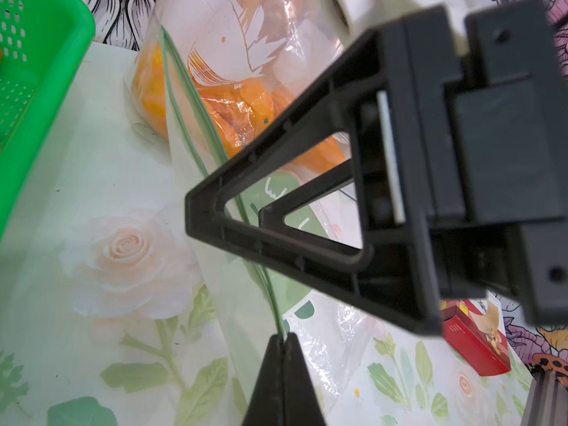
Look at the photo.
**The point at (105, 72) farther than the point at (14, 58) by (mm)?**
79 millimetres.

**The point at (193, 364) farther than the point at (283, 388) by (mm)?**
160 millimetres.

**The point at (16, 314) farther than the point at (359, 161) by (mm)?**
118 millimetres.

**Estimate the true distance between the point at (283, 388) and the point at (359, 161). Report lengths in mm.**
61 millimetres.

**Estimate how far from the lens the point at (433, 27) is. Report lengths in mm.**
66 millimetres.

**Determine the distance from the point at (14, 58) to the point at (193, 364). Report lengths in mm.**
353 millimetres.

